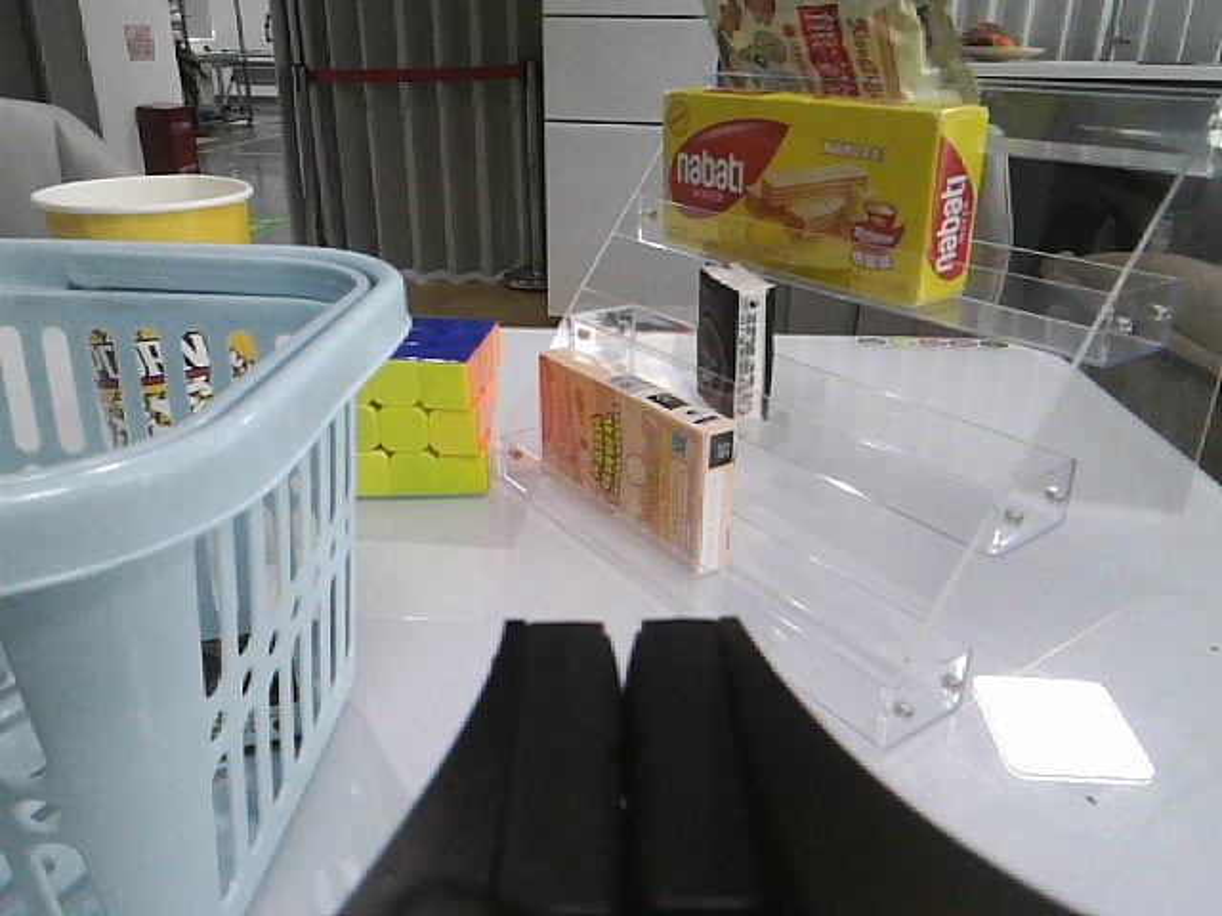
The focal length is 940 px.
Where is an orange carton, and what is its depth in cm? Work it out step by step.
Location: (837, 191)
Opposite edges: (815, 279), (827, 98)
Span in pixels = sqrt((827 - 815)^2 + (279 - 98)^2) = 181 px
True span ≈ 8.9 cm
Depth = focal length * true span / span in pixels = 940 * 8.9 / 181 = 46.2 cm
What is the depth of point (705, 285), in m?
0.504
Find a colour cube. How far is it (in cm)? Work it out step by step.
Location: (426, 409)
Opposite edges: (429, 317), (429, 493)
Span in pixels = 493 - 317 = 176 px
True span ≈ 11.4 cm
Depth = focal length * true span / span in pixels = 940 * 11.4 / 176 = 60.9 cm
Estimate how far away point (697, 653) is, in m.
0.103
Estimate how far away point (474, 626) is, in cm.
45.8
